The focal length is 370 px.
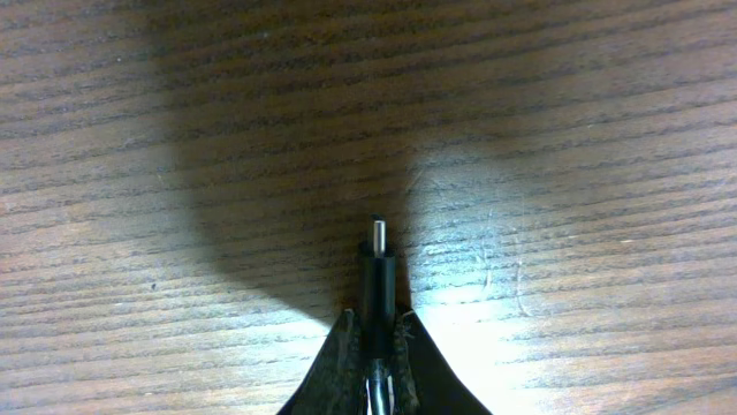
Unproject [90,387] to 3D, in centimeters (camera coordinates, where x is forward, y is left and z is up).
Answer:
(10.6, 7.8, -5.2)

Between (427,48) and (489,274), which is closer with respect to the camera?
(427,48)

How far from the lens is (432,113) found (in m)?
0.072

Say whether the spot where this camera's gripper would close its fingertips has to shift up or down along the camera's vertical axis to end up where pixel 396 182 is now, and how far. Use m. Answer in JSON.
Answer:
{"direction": "up", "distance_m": 0.040}

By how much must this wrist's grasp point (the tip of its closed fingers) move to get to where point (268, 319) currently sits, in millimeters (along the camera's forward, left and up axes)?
(0, 24, 6)

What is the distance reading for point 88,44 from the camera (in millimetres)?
65

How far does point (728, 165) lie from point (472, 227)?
0.177ft

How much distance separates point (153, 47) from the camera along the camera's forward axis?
2.58 inches

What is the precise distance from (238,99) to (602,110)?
70 millimetres

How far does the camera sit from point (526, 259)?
88 millimetres

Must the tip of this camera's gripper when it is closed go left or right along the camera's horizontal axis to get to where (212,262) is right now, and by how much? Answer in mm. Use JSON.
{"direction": "left", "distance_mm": 35}

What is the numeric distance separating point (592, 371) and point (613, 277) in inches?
1.35

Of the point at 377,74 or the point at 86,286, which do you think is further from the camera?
the point at 86,286

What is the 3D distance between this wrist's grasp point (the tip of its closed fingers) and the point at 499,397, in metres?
0.048

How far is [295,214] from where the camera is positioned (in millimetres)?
81

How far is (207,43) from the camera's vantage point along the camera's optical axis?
0.066m

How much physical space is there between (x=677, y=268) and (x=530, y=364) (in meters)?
0.044

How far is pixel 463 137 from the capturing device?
74mm

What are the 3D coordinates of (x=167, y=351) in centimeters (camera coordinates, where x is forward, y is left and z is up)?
(9.9, 5.3, -3.9)

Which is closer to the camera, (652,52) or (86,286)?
(652,52)

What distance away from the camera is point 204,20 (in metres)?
0.064

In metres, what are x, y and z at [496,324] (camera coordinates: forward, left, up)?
(0.097, -0.034, -0.031)

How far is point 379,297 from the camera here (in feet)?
0.273

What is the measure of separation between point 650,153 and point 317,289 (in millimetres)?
78

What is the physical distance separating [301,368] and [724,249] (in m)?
0.109
